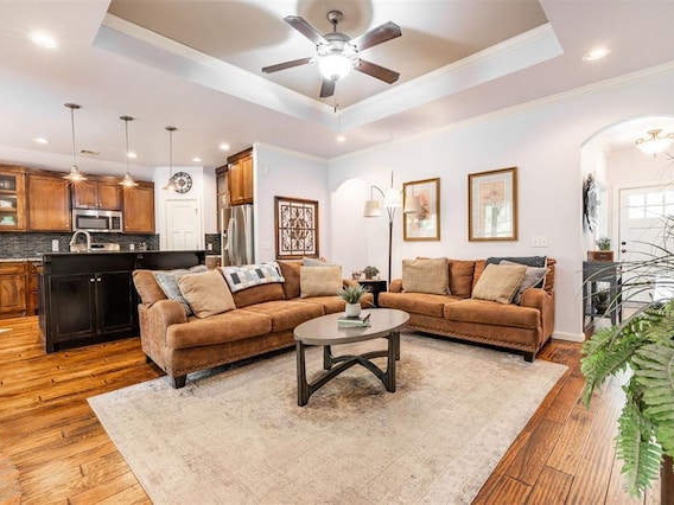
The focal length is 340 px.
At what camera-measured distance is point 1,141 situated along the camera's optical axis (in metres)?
5.02

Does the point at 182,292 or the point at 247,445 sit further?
the point at 182,292

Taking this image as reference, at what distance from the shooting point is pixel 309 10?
8.91ft

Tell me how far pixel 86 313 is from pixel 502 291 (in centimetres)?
464

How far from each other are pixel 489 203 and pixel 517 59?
66.2 inches

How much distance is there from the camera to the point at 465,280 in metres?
4.17

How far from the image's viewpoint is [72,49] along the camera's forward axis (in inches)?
104

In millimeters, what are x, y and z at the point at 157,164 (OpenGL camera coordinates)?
(-3535, 1738, -6605)

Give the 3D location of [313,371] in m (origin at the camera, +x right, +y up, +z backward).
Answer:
(-0.20, -1.05, -2.95)

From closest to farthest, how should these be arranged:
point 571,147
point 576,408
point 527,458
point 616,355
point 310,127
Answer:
point 616,355, point 527,458, point 576,408, point 571,147, point 310,127

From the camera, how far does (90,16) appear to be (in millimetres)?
2319

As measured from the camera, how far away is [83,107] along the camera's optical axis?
149 inches

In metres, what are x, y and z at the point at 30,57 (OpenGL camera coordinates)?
(-2.54, 1.62, -2.78)

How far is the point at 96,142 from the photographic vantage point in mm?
5159

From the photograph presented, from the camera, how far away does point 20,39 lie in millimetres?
2533

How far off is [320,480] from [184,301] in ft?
7.03

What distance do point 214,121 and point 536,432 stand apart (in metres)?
4.48

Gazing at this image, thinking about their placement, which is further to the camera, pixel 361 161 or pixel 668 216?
pixel 361 161

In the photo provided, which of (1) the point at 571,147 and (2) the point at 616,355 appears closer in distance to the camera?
(2) the point at 616,355

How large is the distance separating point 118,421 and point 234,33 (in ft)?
10.5

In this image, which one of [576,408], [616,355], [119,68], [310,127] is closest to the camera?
[616,355]

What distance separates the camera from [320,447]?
1889 mm

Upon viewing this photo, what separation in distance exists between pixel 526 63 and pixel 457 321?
2559 mm
